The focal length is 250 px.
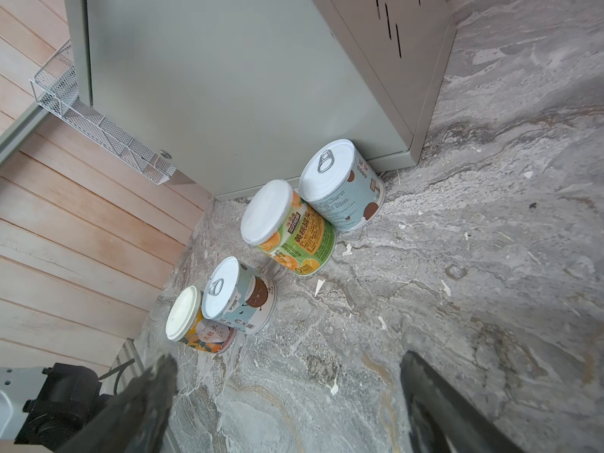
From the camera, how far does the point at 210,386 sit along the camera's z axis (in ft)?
1.07

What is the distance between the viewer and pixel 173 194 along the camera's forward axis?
0.76m

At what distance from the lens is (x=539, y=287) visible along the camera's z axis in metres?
0.16

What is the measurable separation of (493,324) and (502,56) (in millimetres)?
254

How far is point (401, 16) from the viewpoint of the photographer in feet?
0.83

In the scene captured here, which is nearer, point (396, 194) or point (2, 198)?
point (396, 194)

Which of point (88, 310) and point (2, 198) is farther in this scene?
point (88, 310)

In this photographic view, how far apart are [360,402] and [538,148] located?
22.4cm

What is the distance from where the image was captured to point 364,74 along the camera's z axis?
213 millimetres

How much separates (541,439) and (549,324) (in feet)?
0.18

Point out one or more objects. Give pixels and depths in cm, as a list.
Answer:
- blue can (341,196): 25.2 cm
- green-and-orange can (293,235): 25.9 cm
- orange can (191,325): 30.4 cm

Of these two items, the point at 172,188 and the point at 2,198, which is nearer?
the point at 2,198

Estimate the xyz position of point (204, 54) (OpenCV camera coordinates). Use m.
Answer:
(-0.102, -0.166, 0.252)

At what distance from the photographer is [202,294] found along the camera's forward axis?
329 millimetres

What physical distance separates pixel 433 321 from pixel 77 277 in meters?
0.78

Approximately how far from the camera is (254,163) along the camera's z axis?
41.8 centimetres

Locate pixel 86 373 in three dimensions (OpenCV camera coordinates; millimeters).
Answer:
(-311, 198, 347)

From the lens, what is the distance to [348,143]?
0.27 meters
